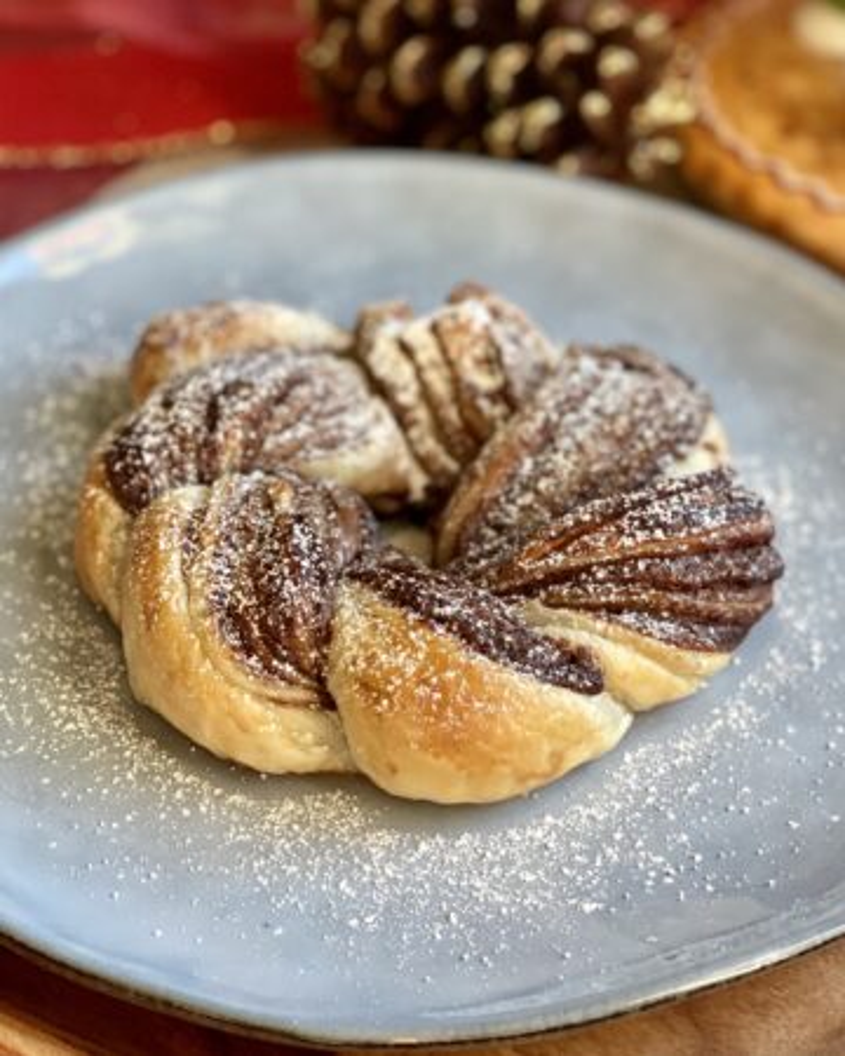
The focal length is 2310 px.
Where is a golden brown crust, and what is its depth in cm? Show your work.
Pixel: (364, 611)
Opposite edges: (83, 519), (773, 569)
Span in the image = sqrt((773 - 83)^2 + (569 - 519)^2) = 692 px
Physical span ≈ 12.5 cm
Depth = focal length * physical span / span in the image = 2310 * 12.5 / 692 = 41.7 cm
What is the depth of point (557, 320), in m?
0.53
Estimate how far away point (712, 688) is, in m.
0.43
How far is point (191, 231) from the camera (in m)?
0.55
